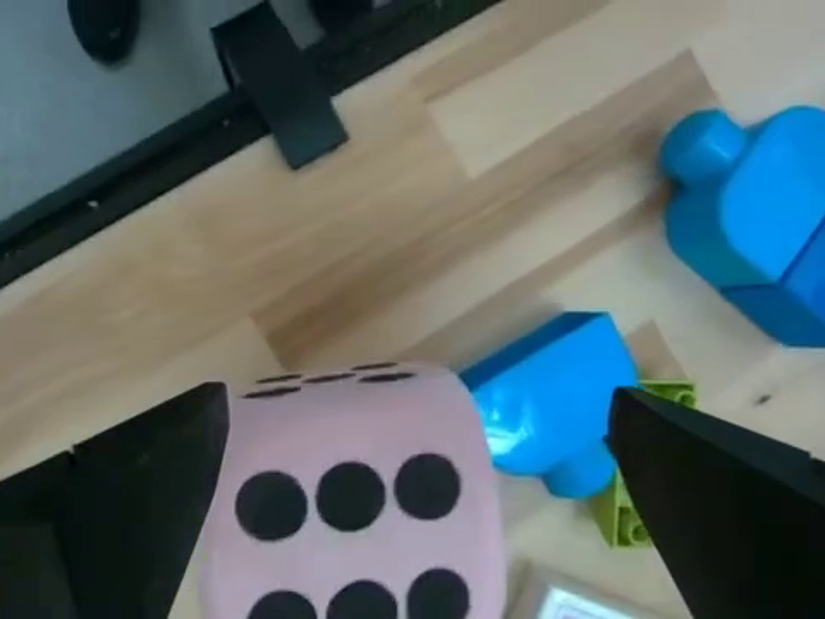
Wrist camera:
compared to the blue block near 550,404, the pink foam die near 361,490 is more to the left in this shot.
Gripper direction (vertical, image) to get closer to the pink foam die near 361,490: down.
